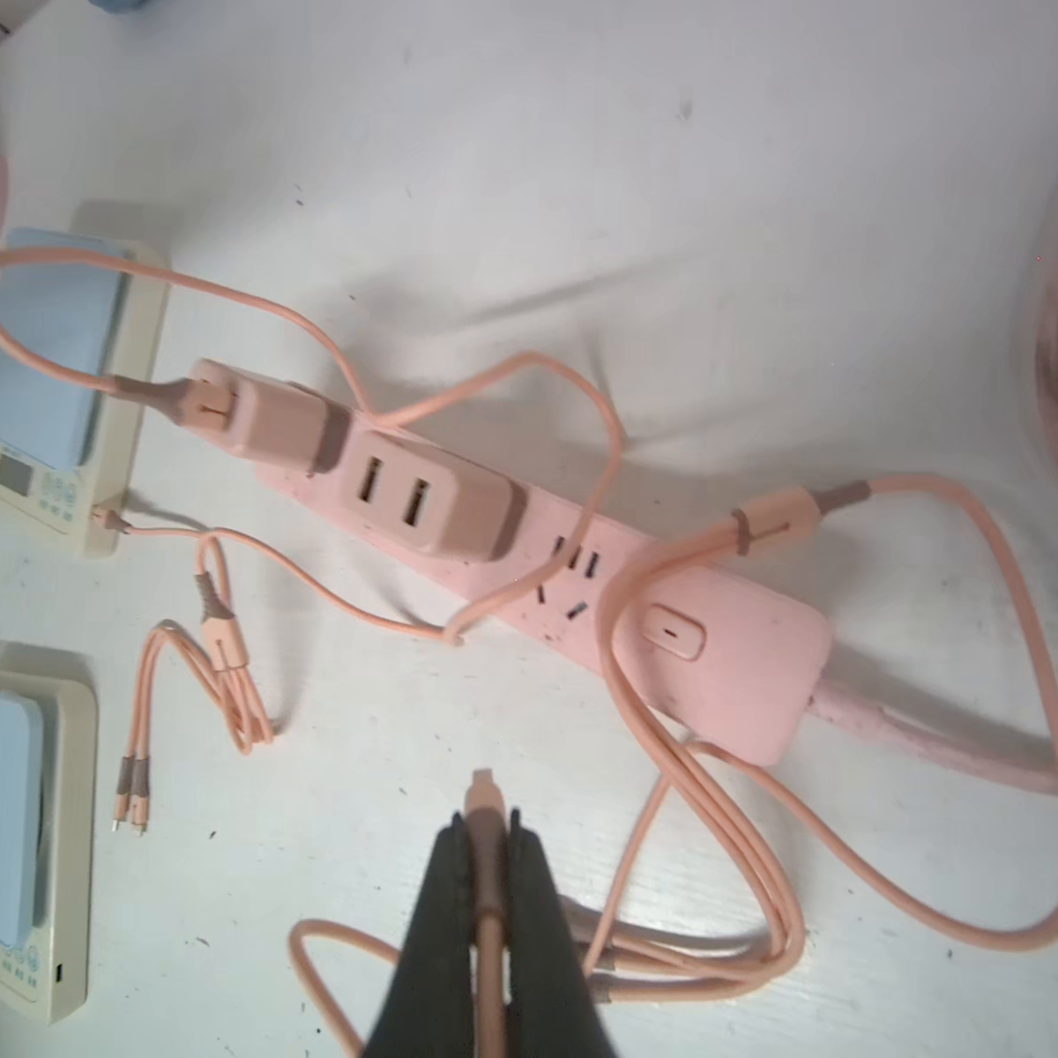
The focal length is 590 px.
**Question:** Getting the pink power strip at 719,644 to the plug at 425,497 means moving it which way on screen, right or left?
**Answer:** left

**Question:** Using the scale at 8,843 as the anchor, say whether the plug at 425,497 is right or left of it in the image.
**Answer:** right

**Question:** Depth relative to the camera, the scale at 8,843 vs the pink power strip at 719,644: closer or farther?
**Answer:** farther

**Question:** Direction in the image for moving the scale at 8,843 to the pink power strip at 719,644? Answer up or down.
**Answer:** up

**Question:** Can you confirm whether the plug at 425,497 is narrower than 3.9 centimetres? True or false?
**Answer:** true

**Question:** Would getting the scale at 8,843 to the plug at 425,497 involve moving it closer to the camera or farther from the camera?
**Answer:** closer

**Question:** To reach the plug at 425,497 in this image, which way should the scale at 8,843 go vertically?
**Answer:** up

